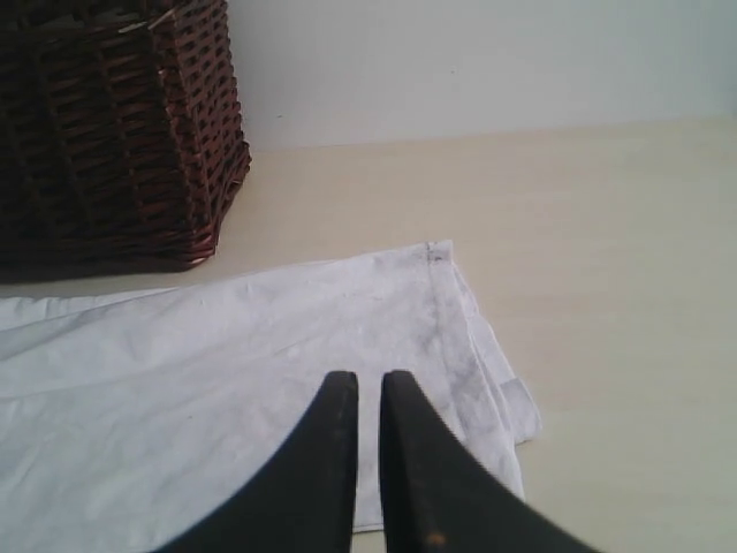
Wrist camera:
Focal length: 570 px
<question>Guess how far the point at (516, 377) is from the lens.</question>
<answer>The point at (516, 377) sits about 35.1 cm away.</answer>
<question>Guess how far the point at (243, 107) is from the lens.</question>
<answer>The point at (243, 107) sits about 67.2 cm away.</answer>
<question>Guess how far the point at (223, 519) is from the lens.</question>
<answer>The point at (223, 519) sits about 6.7 cm away.</answer>
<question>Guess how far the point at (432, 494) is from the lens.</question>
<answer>The point at (432, 494) sits about 7.3 cm away.</answer>
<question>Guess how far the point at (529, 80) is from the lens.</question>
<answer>The point at (529, 80) sits about 64.6 cm away.</answer>
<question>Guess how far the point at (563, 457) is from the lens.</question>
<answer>The point at (563, 457) sits about 30.4 cm away.</answer>
